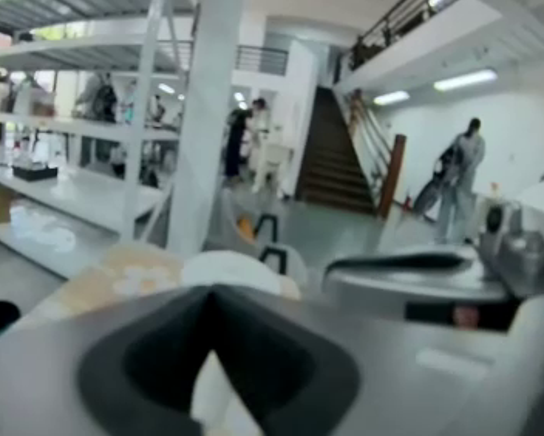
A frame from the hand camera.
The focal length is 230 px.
(1) how far apart the surface at (329, 249) and the surface at (23, 215)
A: 5069 mm
B: 2641 mm
C: 1376 mm
D: 9730 mm
Solution: B: 2641 mm
(2) Work out which of the surface at (329, 249) and the surface at (206, 133) is closer to the camera.
A: the surface at (329, 249)
B: the surface at (206, 133)
Solution: B: the surface at (206, 133)
(3) Say the depth of the surface at (198, 249).
A: 1529 mm
B: 937 mm
Solution: A: 1529 mm
(4) What's the depth to the surface at (144, 268)?
A: 616 mm
B: 1241 mm
C: 874 mm
Solution: A: 616 mm
(5) Depth-wise, which is further back, the surface at (23, 215) or the surface at (11, 56)?
A: the surface at (23, 215)
B: the surface at (11, 56)
Solution: A: the surface at (23, 215)
(6) Depth estimate for the surface at (147, 237), please.
A: 537 mm
B: 1113 mm
C: 259 mm
Solution: B: 1113 mm
